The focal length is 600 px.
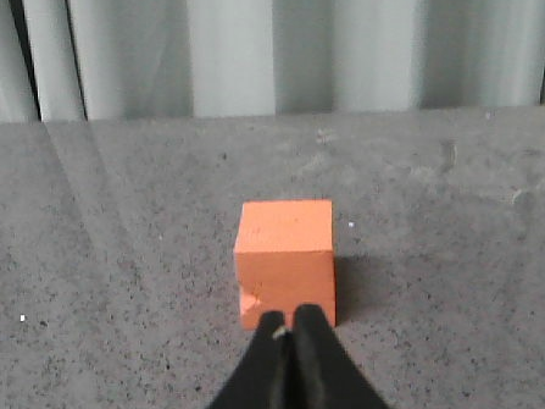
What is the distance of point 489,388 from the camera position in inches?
13.04

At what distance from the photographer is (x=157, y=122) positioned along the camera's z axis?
2.297 ft

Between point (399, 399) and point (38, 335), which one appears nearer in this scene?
point (399, 399)

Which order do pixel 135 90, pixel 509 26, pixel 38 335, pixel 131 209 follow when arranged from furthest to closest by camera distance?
pixel 135 90, pixel 509 26, pixel 131 209, pixel 38 335

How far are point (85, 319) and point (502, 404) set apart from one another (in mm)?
262

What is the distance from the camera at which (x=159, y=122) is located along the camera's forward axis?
700 mm

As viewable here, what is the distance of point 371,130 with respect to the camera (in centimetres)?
64.1

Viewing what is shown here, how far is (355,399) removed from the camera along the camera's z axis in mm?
80

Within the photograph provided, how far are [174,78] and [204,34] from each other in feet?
0.211

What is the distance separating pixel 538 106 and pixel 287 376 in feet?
2.170

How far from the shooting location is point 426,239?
457 millimetres

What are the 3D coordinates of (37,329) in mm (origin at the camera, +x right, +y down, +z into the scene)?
(-153, 81, 401)

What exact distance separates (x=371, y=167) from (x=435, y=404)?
27.9 cm

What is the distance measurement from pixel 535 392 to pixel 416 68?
0.429m

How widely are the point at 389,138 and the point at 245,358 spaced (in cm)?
54.9

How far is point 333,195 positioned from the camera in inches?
20.61

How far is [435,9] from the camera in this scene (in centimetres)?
63.9

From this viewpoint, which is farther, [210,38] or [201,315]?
[210,38]

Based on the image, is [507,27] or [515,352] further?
[507,27]

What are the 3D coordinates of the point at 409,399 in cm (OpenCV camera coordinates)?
(7.4, 10.6, 32.9)

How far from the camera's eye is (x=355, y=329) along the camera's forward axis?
1.239 ft

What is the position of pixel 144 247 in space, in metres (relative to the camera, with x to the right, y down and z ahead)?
(-0.100, 0.033, 0.474)

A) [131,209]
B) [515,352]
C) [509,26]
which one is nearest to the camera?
[515,352]
